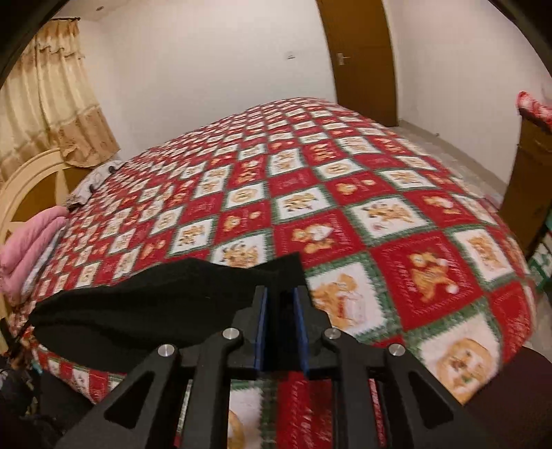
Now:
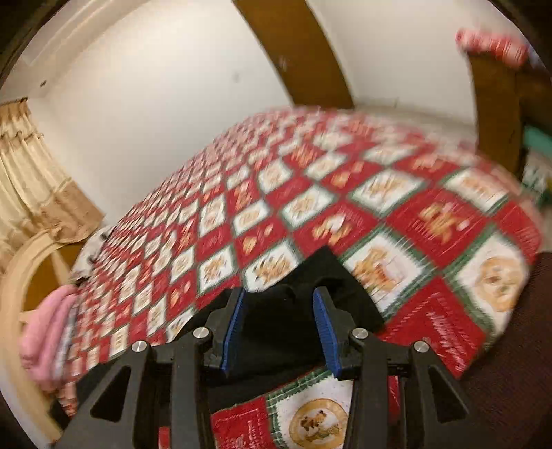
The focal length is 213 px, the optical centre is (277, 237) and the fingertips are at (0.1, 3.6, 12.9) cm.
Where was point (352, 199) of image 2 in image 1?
[348, 213]
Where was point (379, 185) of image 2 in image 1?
[381, 210]
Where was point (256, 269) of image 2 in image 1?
[226, 251]
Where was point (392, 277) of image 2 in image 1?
[350, 316]
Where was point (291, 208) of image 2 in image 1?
[286, 200]
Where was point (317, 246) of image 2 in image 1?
[291, 249]
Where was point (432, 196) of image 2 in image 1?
[431, 243]
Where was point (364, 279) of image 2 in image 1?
[320, 306]
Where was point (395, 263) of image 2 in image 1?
[360, 301]
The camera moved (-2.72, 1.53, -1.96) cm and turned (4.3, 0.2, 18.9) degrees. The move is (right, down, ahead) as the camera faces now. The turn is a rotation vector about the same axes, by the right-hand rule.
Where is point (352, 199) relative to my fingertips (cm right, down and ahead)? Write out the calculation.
In image 1: (348, 213)
Lens distortion: too large to triangulate
Estimated depth ≈ 29.0 cm
Right of the camera ≈ 10.7 cm
Down from the camera ≈ -5.5 cm
Offset = (right, down, depth) - fingertips = (10.7, -5.5, 29.0) - (0.1, 3.6, 12.9) = (10.6, -9.1, 16.1) cm
Is that point where the fingertips would close? no
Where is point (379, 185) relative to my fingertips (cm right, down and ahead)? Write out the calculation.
In image 1: (381, 210)
Lens distortion: too large to triangulate
Estimated depth ≈ 27.2 cm
Right of the camera ≈ 14.5 cm
Down from the camera ≈ -7.3 cm
Offset = (right, down, depth) - fingertips = (14.5, -7.3, 27.2) - (0.1, 3.6, 12.9) = (14.4, -10.9, 14.3) cm
Is that point where the fingertips would close? no
